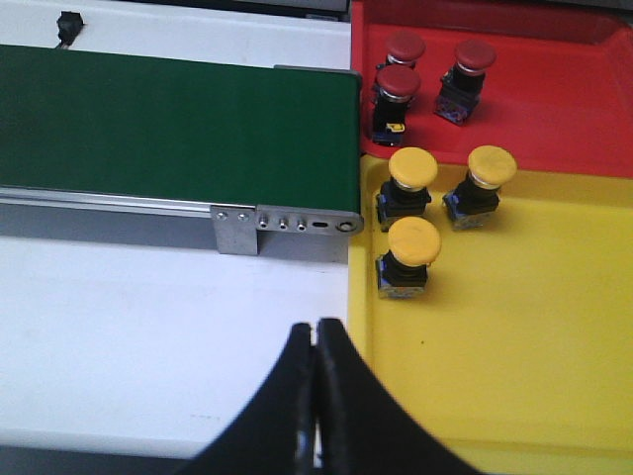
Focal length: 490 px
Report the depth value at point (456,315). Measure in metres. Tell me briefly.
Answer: Approximately 0.390 metres.
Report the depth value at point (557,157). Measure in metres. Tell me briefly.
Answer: Approximately 0.485 metres.
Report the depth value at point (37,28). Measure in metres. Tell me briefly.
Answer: Approximately 0.553 metres.
